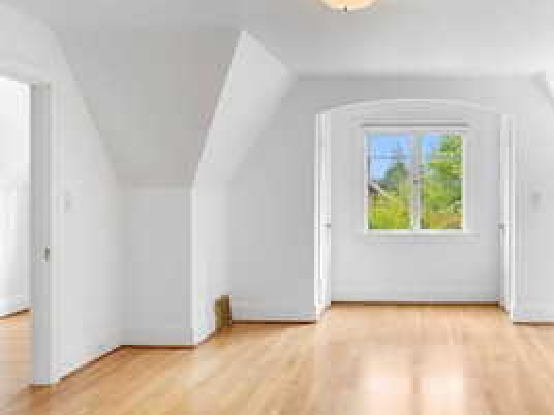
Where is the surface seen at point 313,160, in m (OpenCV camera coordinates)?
(0.39, -0.48, 6.86)

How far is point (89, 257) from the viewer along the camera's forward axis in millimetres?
5600

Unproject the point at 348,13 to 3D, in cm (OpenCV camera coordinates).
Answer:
(46, -122, 420)

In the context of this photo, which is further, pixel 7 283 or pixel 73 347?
pixel 7 283

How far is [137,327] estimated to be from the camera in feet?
20.1

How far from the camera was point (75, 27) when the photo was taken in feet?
16.4

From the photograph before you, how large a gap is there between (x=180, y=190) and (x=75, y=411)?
2.10 m

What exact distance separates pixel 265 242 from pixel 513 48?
322 cm

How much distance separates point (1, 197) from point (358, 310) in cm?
415

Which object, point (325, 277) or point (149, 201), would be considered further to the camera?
point (325, 277)

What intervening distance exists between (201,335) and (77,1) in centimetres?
309

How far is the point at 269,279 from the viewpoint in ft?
22.9

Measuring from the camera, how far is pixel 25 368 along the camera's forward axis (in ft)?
18.5

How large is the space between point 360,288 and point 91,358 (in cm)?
328

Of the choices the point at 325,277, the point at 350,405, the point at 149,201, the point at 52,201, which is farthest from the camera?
the point at 325,277

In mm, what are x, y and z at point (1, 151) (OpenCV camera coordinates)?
(-2740, -586, 7758)

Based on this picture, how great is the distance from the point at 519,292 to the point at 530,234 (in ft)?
1.94

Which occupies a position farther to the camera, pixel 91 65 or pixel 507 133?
pixel 507 133

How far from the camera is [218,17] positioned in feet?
14.8

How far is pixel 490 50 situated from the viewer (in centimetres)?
504

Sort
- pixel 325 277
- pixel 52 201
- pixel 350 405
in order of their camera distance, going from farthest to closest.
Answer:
pixel 325 277
pixel 52 201
pixel 350 405

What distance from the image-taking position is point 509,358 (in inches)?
203

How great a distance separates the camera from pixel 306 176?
6.87 metres
